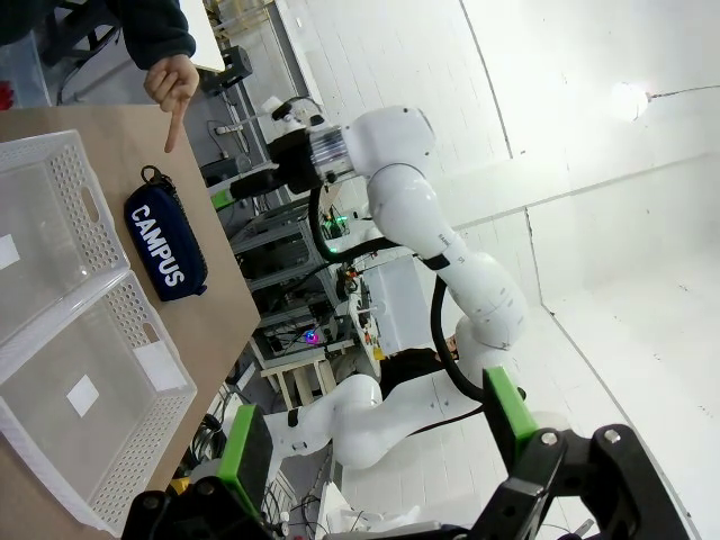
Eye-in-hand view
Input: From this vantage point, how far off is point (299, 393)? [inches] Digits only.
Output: 111.0
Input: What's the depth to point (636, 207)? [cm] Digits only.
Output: 347.4
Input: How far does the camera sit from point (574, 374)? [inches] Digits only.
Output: 113.8
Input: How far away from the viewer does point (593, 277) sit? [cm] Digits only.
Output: 380.5
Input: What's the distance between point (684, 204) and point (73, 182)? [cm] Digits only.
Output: 499.9
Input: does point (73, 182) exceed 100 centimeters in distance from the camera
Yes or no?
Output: No
